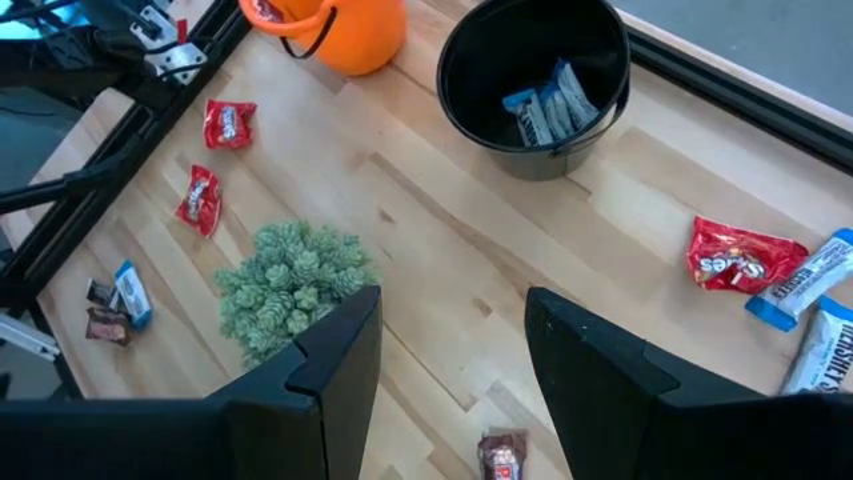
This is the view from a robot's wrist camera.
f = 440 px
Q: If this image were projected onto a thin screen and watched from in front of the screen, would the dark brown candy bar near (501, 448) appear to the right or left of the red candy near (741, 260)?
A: left
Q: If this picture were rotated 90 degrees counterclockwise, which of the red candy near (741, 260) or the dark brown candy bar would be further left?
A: the red candy
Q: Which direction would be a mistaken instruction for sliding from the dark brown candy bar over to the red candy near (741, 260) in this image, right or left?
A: left
